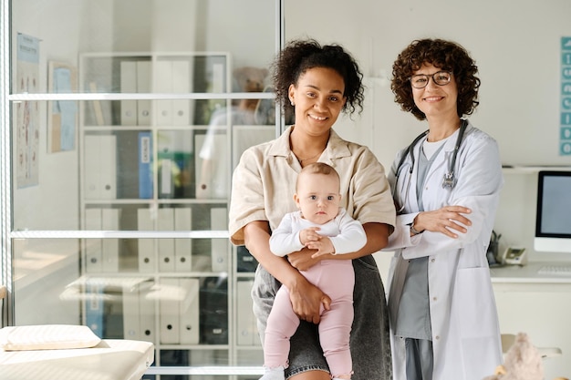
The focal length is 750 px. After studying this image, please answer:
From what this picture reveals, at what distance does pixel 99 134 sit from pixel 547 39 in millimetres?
2502

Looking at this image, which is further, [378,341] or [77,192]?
[77,192]

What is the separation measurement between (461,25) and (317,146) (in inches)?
90.3

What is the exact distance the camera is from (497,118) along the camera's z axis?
4.26 m

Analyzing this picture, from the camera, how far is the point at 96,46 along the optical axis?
355 cm

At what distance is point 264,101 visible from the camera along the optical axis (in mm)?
3525

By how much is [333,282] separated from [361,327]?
21cm

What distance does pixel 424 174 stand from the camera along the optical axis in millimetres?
2369

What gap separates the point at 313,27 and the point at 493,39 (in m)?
1.01

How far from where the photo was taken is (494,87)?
4.25 m

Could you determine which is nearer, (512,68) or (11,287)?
(11,287)

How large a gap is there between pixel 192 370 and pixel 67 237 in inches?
33.9

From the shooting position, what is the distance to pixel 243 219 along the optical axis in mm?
2189

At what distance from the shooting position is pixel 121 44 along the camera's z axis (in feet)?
11.7

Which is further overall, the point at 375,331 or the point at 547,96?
the point at 547,96

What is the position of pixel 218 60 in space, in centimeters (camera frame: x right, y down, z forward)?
(-32, -61, 354)

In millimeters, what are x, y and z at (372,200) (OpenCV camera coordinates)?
(251, 32, 2172)

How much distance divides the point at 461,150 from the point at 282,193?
574 mm

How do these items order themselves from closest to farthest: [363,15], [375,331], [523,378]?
1. [523,378]
2. [375,331]
3. [363,15]

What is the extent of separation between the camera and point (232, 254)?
3.60 meters

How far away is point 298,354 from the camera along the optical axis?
2031mm

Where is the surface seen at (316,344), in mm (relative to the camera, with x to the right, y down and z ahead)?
(87, 427, 2072)

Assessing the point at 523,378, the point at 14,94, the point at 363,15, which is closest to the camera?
the point at 523,378
